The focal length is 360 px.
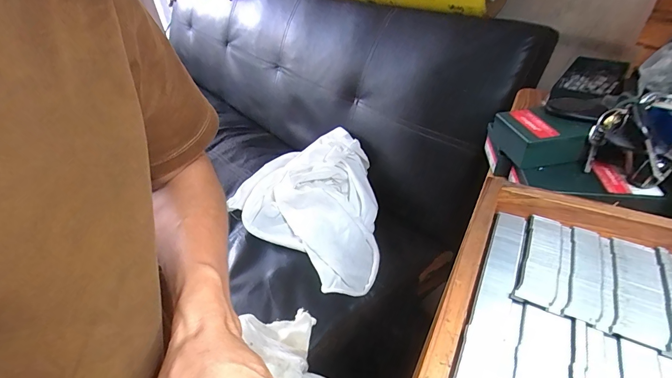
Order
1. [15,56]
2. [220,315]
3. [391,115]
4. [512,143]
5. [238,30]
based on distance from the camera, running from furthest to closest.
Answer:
[238,30], [391,115], [512,143], [220,315], [15,56]

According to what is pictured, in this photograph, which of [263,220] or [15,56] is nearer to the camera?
[15,56]

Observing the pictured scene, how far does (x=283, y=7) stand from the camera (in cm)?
119.3

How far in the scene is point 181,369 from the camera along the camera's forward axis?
0.695ft

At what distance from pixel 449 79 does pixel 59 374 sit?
0.735 m

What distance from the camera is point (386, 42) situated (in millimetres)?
874

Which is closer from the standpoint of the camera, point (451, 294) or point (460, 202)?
point (451, 294)

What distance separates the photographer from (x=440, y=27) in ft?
2.493

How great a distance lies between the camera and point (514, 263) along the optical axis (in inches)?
9.25

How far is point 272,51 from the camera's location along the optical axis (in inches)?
48.89

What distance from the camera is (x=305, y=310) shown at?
0.648m

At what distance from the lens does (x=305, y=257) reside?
75.5cm

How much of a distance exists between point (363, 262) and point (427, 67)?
441 mm

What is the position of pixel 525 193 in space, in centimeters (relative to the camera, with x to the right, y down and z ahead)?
(13.8, 0.3, 26.2)

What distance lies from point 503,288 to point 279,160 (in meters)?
0.836

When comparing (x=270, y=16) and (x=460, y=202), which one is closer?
(x=460, y=202)

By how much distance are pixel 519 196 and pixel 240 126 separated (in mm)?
1278

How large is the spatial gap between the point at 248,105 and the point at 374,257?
894 millimetres

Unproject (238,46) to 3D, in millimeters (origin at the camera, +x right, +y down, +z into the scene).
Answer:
(-385, -562, 1415)

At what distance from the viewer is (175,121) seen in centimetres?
32.0

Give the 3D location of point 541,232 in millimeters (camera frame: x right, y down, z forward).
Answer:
(144, 31, 253)

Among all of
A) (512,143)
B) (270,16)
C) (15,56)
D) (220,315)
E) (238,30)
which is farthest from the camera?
(238,30)

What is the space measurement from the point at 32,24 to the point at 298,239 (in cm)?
62.7
